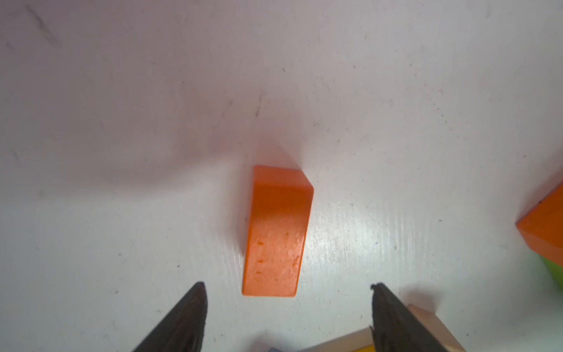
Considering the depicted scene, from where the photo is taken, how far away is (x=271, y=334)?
171mm

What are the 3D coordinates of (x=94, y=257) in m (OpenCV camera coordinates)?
(-0.110, 0.045, 0.138)

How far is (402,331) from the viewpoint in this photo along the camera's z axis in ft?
0.235

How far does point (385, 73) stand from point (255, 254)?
0.117 meters

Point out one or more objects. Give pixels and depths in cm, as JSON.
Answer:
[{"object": "orange block", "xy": [277, 234], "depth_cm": 11.7}]

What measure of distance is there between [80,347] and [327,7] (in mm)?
243

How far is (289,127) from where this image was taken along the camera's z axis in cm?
12.8

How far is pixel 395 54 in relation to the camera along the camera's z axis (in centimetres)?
12.2

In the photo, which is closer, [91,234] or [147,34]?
[147,34]

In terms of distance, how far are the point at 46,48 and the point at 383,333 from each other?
0.185 m

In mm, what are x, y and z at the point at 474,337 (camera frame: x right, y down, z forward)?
(167, 130, 198)

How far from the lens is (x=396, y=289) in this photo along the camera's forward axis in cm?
17.2

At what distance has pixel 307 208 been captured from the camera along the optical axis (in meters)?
0.114

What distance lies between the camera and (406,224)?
15.6cm

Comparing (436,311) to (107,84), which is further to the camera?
(436,311)

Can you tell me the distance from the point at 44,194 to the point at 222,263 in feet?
0.334

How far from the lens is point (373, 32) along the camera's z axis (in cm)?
11.8

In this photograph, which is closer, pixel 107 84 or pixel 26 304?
pixel 107 84
